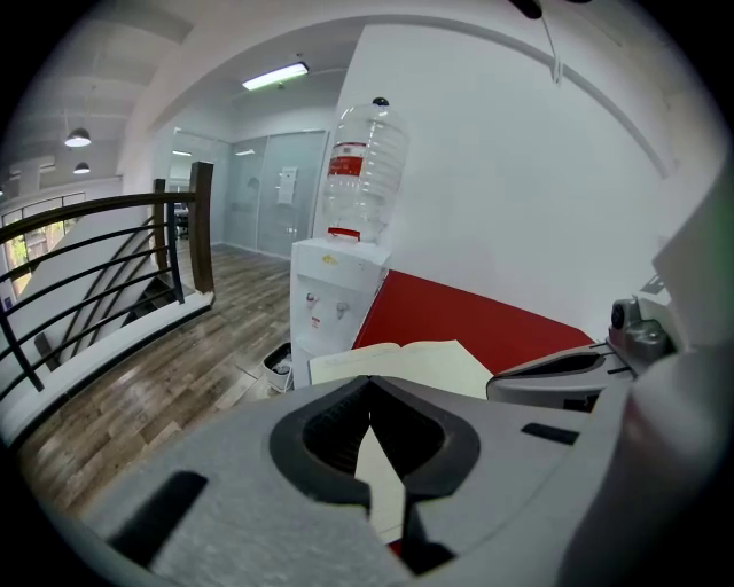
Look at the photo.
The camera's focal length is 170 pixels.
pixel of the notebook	x=401, y=361
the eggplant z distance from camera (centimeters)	Can't see any eggplant
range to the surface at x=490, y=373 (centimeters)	25.7
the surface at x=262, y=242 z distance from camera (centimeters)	319.1
